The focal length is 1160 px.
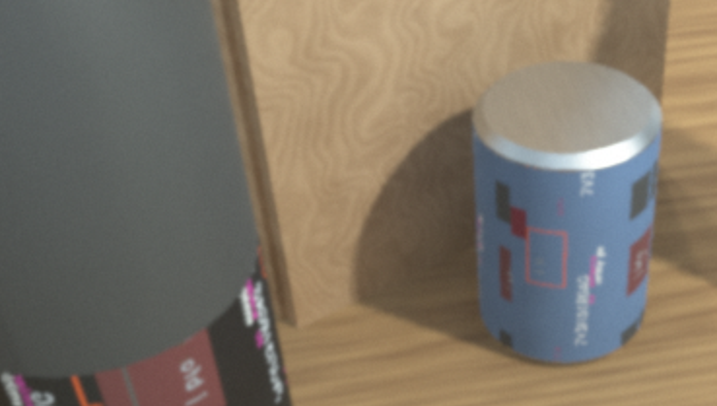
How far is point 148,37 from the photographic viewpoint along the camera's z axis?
10.13 inches

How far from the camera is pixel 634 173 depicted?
0.432m

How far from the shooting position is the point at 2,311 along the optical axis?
0.281 m

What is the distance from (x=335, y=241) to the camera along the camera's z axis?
50.9cm

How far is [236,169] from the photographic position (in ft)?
0.989

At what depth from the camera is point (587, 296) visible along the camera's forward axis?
18.15 inches

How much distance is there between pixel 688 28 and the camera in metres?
0.703

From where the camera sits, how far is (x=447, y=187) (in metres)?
0.528
